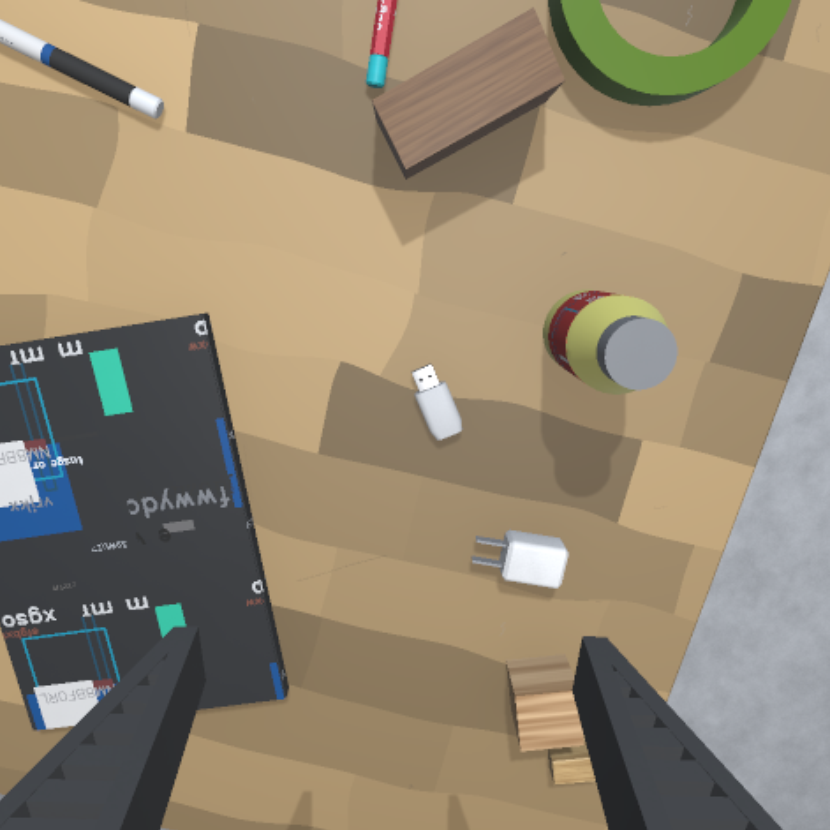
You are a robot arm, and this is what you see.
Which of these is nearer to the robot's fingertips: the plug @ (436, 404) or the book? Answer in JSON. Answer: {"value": "plug"}
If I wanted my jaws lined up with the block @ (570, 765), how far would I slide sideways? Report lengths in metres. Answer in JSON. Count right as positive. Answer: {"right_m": 0.108}
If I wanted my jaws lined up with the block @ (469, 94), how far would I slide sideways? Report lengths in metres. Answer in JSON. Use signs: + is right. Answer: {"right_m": 0.032}
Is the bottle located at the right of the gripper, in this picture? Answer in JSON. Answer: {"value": true}
